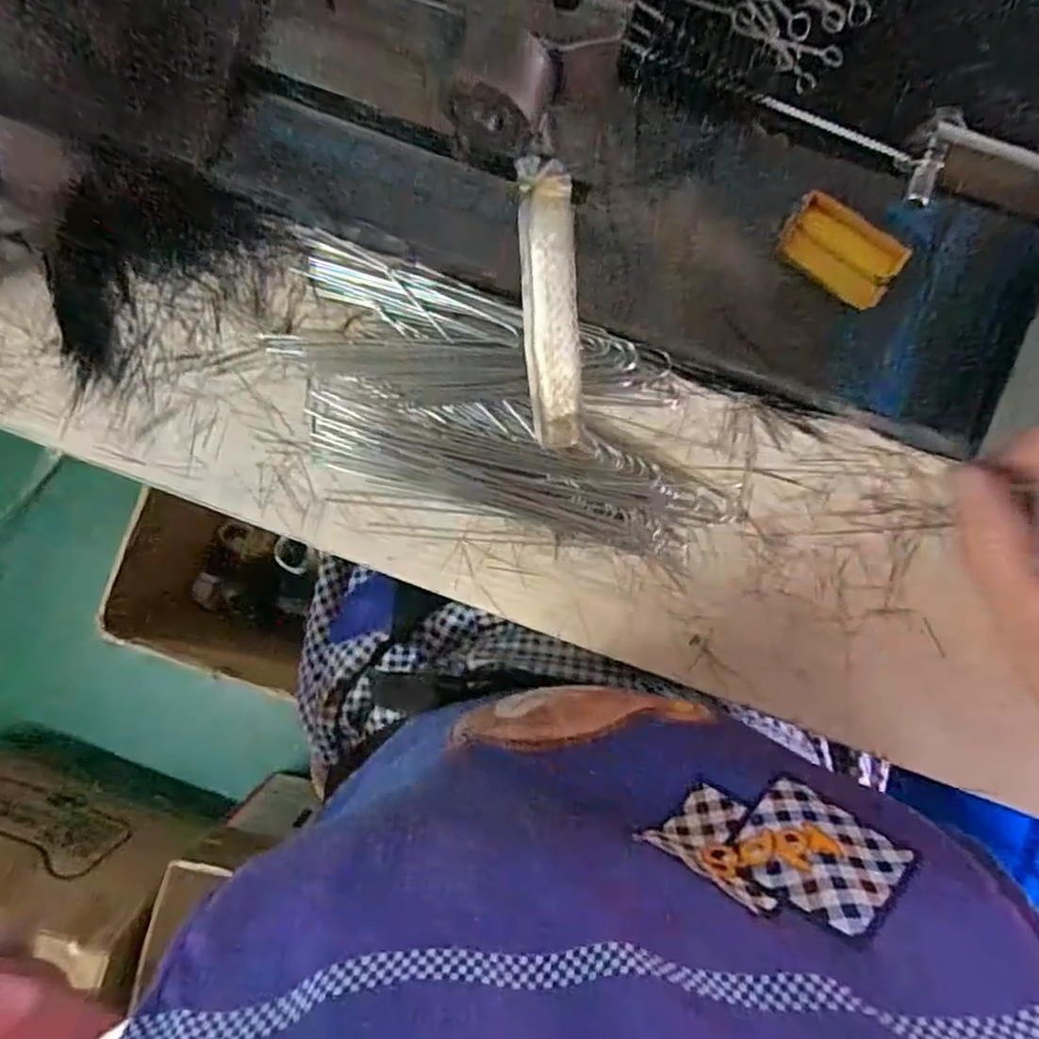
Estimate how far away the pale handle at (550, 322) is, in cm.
23.4
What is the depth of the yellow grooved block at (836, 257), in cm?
30.9
